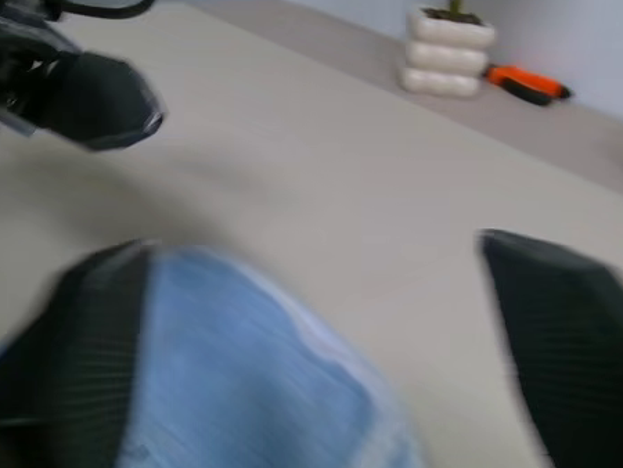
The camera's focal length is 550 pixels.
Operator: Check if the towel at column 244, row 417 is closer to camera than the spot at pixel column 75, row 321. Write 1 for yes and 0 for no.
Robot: 0
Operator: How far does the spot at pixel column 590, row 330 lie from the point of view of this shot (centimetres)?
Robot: Roughly 7.4 centimetres.
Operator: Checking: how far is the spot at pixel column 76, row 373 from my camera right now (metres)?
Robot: Roughly 0.064 metres.
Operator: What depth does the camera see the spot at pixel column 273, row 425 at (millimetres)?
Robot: Roughly 187 millimetres.
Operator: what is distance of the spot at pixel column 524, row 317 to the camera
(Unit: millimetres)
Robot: Roughly 90 millimetres.
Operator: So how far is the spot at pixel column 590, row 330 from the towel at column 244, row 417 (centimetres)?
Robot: Roughly 14.0 centimetres.
